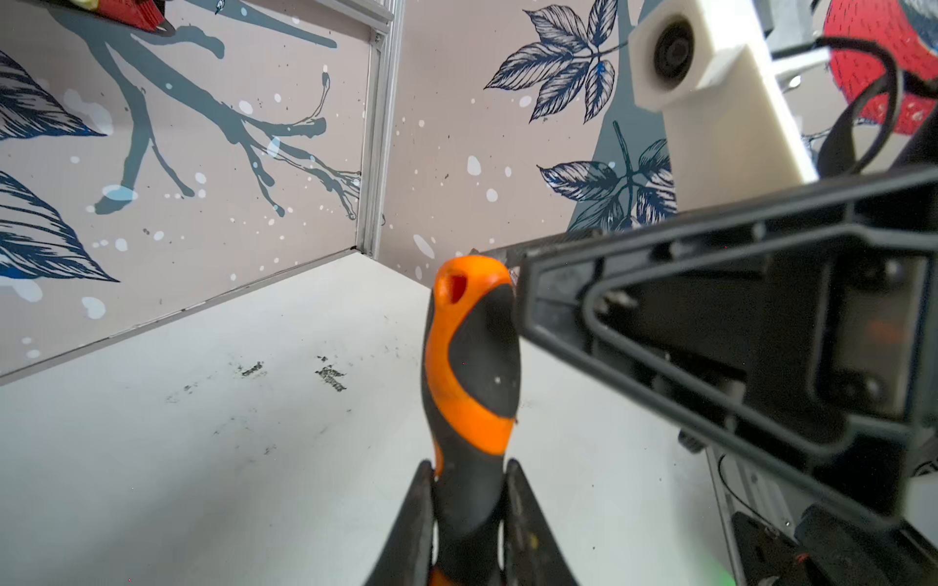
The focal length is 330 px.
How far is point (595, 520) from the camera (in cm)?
35.2
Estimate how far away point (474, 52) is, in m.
0.554
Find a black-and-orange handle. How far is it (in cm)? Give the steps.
Location: (470, 373)
Edges: (428, 420), (514, 420)
Apparent size = 514 - 428 = 86 px
Physical size: about 2.0 cm
Depth = focal length * physical size / apparent size = 330 * 2.0 / 86 = 7.7 cm
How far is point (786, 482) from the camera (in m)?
0.064
